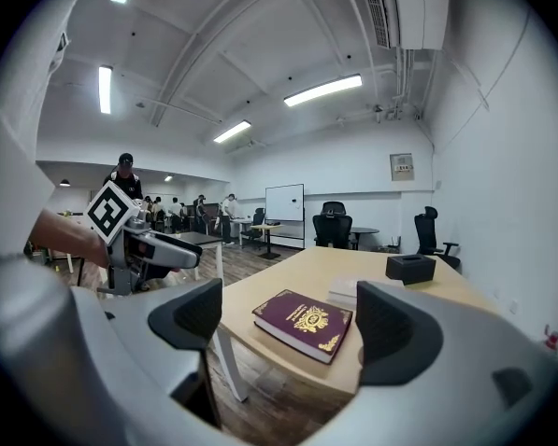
How far is the point at x=355, y=186 located from the maroon book at x=303, y=323? [cm] 302 centimetres
Estimate depth: the point at x=398, y=175. [cm] 212 centimetres
Range to the point at x=331, y=265? [cm] 77 centimetres
How far does the point at x=393, y=197 lie from the point of view of this shot? [cm] 230 centimetres
How far off is the point at x=244, y=256 from whoever took this picture? [cm] 323 centimetres
Guess how far the point at x=277, y=140 is from the lens. [cm] 370 centimetres
Not the pixel distance, the real one: how far is the point at x=398, y=175 from the point at x=174, y=167? [cm] 551 centimetres
Which one is closer up, the point at x=174, y=167 or the maroon book at x=303, y=323? the maroon book at x=303, y=323
